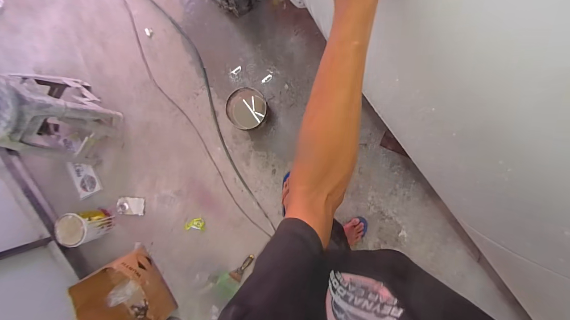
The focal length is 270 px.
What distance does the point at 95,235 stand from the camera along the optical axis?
144.0 centimetres

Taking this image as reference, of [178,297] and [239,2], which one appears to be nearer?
[239,2]

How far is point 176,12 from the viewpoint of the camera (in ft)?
5.05

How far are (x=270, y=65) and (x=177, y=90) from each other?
557 mm

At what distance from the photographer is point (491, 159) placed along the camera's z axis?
0.34 meters

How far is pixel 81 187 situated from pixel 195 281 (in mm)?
905

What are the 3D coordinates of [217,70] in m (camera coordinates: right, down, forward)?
(-0.389, -0.518, 1.538)

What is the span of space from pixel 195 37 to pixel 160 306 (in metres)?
1.50

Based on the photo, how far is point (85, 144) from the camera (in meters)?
1.39

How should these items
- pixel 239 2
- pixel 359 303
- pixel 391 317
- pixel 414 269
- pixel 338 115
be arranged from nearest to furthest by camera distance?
pixel 391 317
pixel 359 303
pixel 338 115
pixel 414 269
pixel 239 2

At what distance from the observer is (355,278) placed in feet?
1.02

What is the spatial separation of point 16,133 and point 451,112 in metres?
1.46

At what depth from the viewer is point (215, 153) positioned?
1529mm

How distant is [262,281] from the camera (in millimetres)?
280

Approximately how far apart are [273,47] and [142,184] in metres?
1.10

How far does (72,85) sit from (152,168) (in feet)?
1.96

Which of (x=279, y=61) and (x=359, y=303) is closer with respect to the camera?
(x=359, y=303)

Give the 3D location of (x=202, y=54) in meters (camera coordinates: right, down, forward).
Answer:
(-0.472, -0.605, 1.521)

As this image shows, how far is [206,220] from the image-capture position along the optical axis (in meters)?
1.52

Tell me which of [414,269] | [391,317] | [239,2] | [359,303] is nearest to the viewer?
[391,317]

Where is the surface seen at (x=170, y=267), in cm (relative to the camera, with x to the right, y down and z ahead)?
(-66.1, 62.2, 153.2)

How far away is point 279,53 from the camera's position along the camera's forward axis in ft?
5.04

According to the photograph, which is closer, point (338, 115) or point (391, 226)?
point (338, 115)
